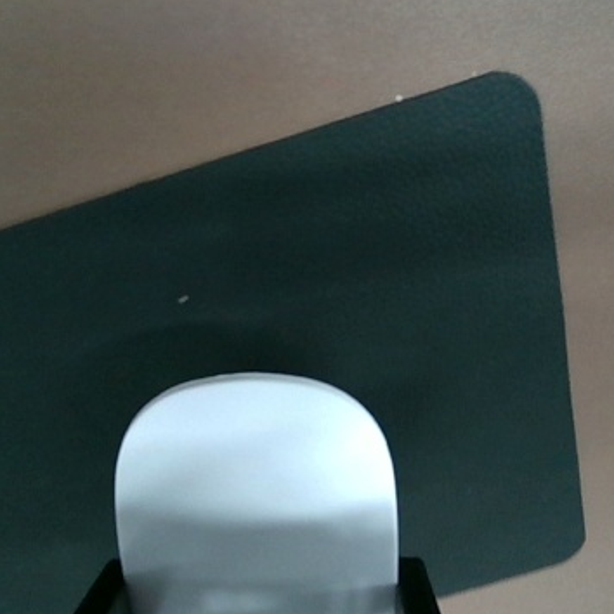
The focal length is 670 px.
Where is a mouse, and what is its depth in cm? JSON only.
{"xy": [255, 479], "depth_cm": 13.7}
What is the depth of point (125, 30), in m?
0.133
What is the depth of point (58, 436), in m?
0.178
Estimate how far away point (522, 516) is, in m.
0.213
